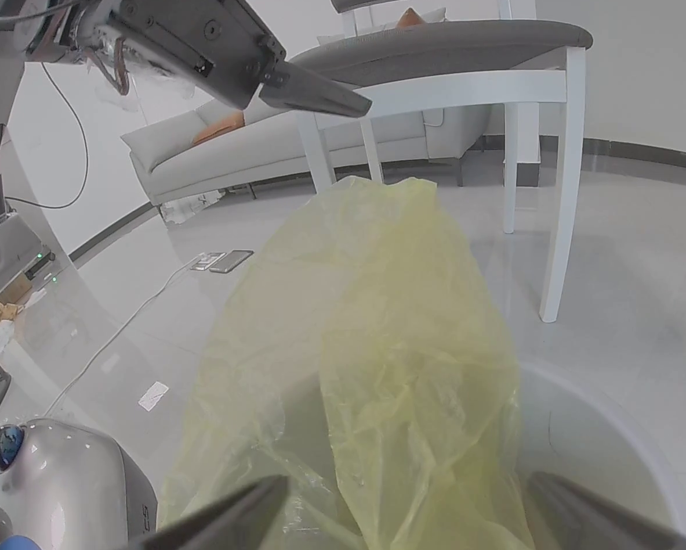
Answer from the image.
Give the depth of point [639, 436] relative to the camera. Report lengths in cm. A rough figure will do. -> It's roughly 8 cm from the lens.
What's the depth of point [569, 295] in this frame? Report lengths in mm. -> The depth is 482 mm.
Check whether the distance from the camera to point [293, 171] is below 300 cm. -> yes
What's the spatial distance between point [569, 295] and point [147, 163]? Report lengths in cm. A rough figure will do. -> approx 272 cm
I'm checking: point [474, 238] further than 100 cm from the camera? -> no
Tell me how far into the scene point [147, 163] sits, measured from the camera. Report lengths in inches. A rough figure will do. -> Point [147, 163] sits about 84 in away.
